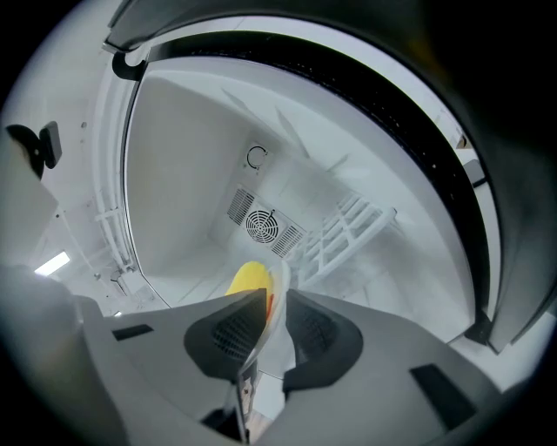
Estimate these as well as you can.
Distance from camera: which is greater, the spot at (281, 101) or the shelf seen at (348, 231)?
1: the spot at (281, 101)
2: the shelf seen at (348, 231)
2: the shelf seen at (348, 231)
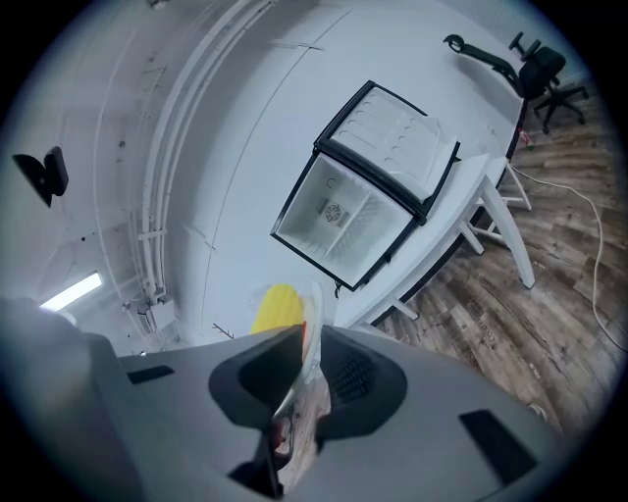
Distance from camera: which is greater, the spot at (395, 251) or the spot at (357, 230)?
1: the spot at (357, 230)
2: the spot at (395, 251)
1: the spot at (357, 230)
